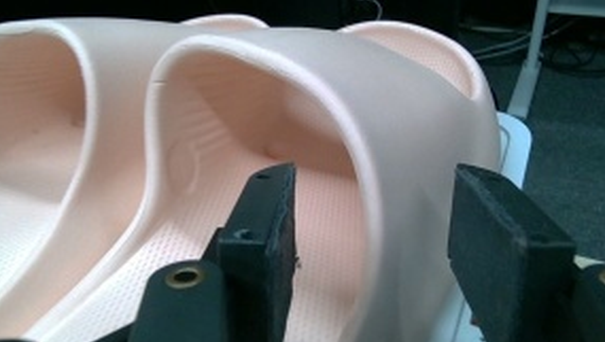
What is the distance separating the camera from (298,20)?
1.47 m

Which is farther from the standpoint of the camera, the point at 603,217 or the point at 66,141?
the point at 603,217

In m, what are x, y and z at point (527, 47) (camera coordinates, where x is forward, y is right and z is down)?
(1.861, 0.940, -0.514)

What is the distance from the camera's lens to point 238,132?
17.7 cm

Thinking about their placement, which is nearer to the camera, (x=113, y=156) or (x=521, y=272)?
(x=521, y=272)

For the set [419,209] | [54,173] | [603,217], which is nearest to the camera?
[419,209]

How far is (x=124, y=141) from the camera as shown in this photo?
16.2 cm

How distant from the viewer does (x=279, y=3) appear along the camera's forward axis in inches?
56.64

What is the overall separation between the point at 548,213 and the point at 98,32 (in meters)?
1.35

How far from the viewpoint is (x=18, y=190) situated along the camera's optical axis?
0.615 feet

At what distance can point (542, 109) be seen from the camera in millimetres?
1595

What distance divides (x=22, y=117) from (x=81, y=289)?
0.364 feet

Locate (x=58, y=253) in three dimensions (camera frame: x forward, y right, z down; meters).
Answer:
(0.153, -0.078, 0.027)

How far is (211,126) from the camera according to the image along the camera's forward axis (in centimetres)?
16.3

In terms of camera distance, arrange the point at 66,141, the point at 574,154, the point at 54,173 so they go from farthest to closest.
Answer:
1. the point at 574,154
2. the point at 66,141
3. the point at 54,173

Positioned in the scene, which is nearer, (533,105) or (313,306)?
(313,306)

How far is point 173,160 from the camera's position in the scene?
0.15 m

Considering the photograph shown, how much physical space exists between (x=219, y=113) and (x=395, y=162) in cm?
8.7

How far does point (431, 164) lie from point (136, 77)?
0.348 feet

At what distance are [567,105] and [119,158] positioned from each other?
1.77m

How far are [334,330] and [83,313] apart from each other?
6.9 cm

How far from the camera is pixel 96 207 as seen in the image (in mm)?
162

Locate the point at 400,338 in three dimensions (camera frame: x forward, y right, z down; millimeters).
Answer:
(122, 26, 45)
